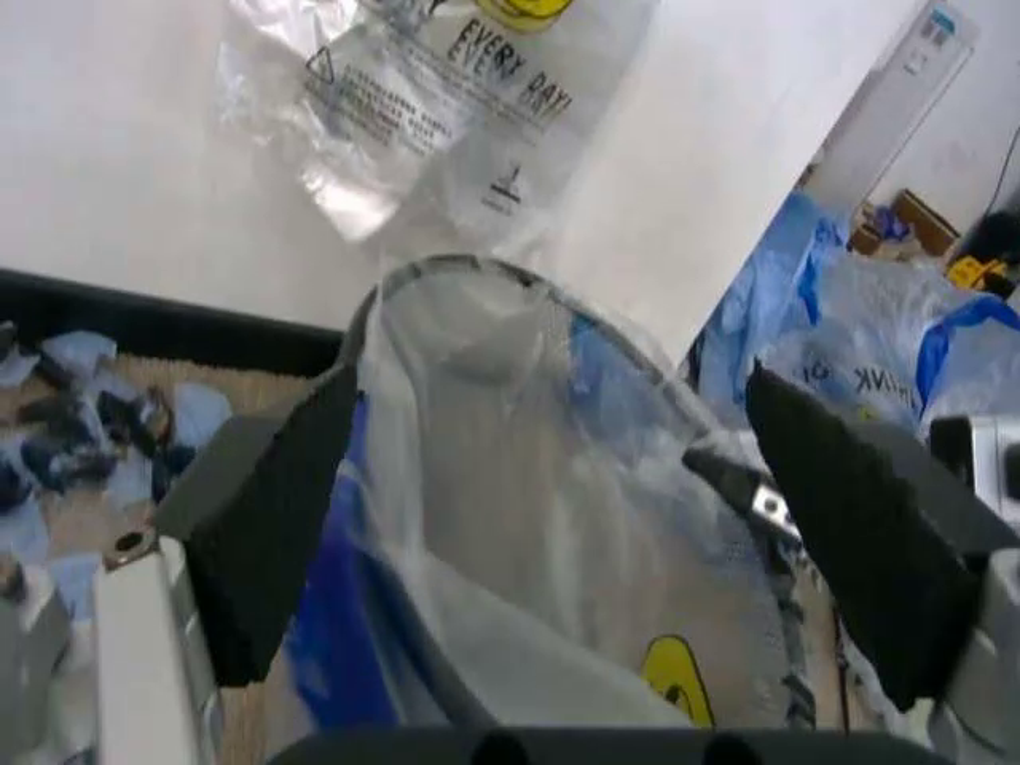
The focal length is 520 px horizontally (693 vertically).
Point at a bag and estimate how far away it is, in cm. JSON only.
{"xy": [434, 120], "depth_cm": 38.5}
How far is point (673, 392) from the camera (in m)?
0.311
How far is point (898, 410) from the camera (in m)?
0.791
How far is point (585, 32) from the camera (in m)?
0.422
